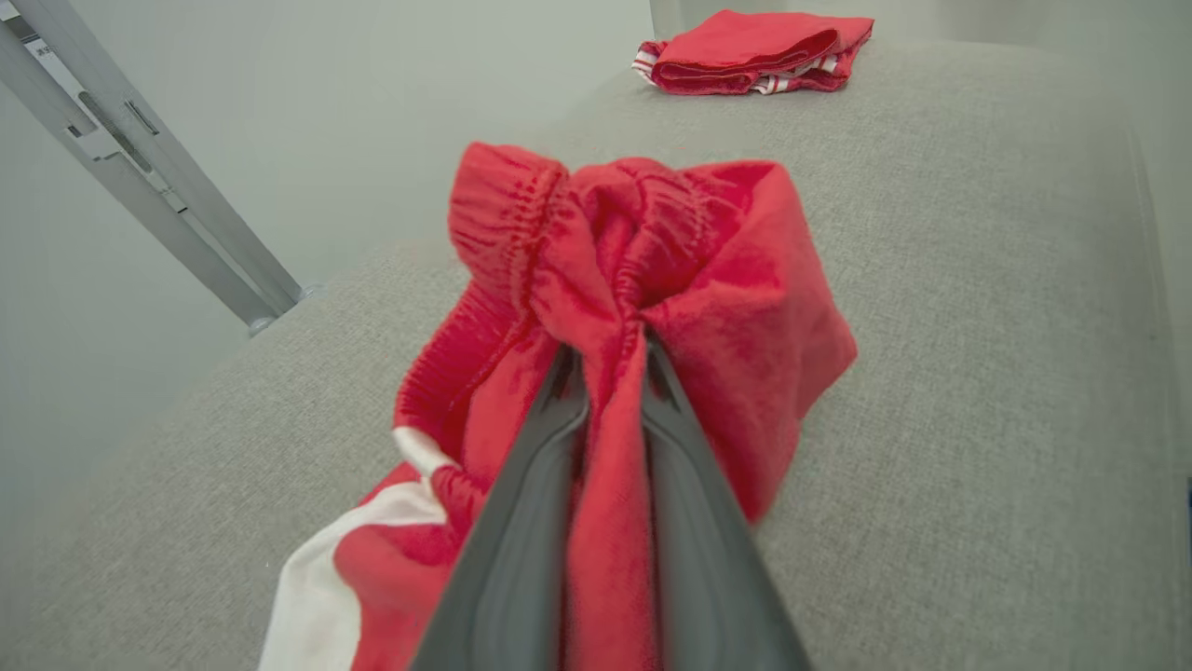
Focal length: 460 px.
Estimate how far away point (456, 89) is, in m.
0.710
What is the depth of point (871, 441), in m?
0.166
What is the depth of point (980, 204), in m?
0.247
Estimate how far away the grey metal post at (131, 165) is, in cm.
46.0
